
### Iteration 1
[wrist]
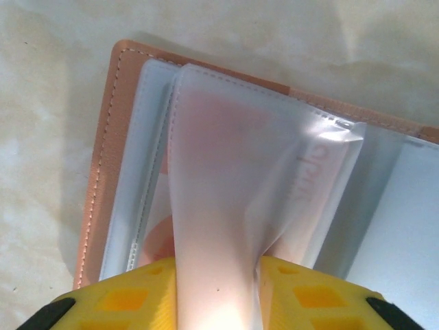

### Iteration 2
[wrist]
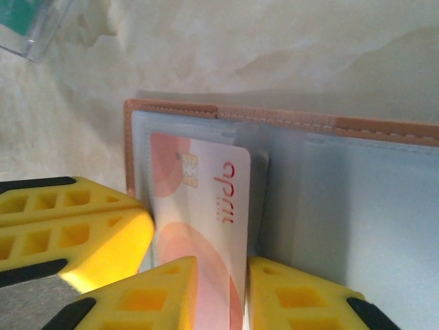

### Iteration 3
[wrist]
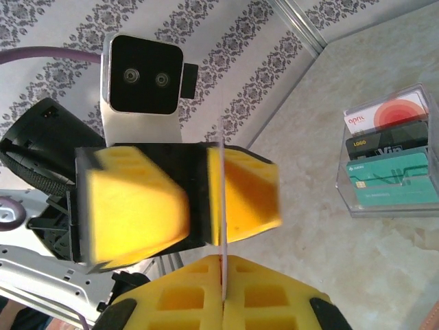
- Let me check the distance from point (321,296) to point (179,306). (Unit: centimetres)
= 3.6
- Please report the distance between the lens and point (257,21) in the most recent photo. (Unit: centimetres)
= 75.8
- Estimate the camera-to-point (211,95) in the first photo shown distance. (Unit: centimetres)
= 8.4
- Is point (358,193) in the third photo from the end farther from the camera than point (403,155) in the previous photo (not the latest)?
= Yes.
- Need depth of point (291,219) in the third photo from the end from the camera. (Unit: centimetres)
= 9.1
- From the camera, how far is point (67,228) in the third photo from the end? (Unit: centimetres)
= 10.7
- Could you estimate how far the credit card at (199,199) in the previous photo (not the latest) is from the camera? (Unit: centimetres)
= 10.3
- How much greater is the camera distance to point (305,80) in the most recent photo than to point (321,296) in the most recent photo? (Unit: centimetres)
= 67.0
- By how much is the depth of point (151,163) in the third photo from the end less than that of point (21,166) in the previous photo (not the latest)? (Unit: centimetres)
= 18.7
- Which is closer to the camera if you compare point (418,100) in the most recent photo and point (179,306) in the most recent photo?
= point (179,306) in the most recent photo
